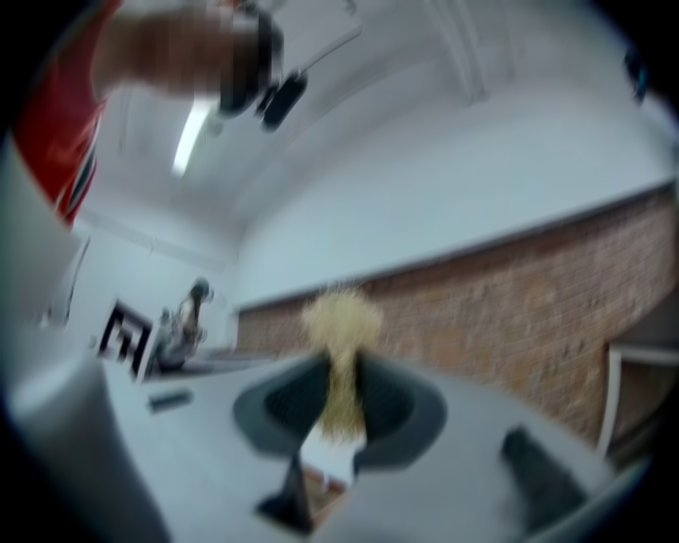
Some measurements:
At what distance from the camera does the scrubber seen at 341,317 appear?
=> The depth is 3.9 inches.
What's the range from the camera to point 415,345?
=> About 32.5 inches from the camera.
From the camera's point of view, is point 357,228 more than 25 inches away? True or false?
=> True
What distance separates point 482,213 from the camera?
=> That's 27.0 inches.
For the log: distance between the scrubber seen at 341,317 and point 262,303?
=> It's about 81.2 inches.
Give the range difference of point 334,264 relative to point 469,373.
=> by 24.2 inches
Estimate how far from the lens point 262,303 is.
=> I'd estimate 73.8 inches.
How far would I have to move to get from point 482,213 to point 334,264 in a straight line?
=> Approximately 40.2 inches.
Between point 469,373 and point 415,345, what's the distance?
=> Straight line: 13.3 inches.
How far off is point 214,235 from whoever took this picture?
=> Maybe 98.9 inches.
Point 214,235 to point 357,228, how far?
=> Estimated: 111.2 inches.
